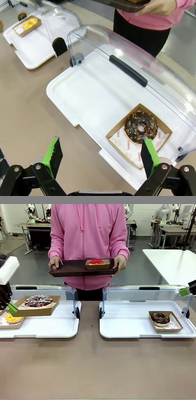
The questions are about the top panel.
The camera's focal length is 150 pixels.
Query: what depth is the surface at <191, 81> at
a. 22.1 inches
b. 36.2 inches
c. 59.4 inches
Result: c
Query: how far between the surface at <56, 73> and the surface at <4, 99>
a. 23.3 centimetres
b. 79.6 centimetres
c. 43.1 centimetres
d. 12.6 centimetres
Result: a
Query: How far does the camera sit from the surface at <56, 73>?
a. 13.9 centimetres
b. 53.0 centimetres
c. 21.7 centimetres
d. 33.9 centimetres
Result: b
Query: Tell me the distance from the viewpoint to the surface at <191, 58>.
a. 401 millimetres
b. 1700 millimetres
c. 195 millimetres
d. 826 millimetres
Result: b
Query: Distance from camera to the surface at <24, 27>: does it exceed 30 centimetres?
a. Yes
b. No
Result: a
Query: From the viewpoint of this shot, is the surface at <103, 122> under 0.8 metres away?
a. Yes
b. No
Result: a
